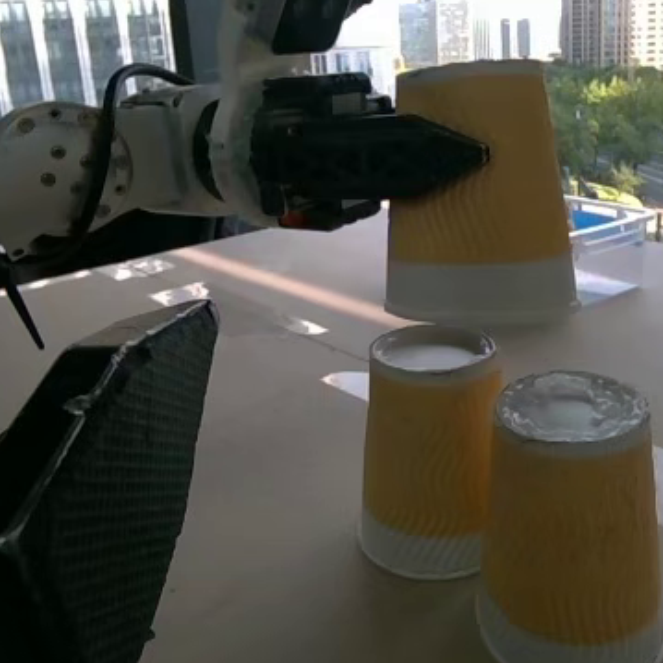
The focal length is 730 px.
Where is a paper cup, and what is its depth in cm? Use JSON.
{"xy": [571, 610], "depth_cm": 23.1}
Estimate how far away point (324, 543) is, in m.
0.308
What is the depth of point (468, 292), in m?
0.259
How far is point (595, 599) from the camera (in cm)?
22.8
